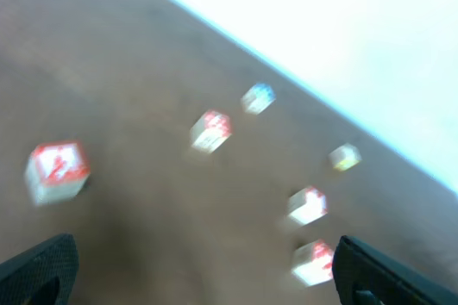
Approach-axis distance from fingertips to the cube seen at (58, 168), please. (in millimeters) About 100 mm along the axis.
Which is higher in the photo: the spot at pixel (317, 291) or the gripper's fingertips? The gripper's fingertips are higher in the photo.
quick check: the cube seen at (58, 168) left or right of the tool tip I'd say left.
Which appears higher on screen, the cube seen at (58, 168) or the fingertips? The cube seen at (58, 168) is higher in the image.
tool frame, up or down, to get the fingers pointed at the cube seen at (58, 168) Shift down.
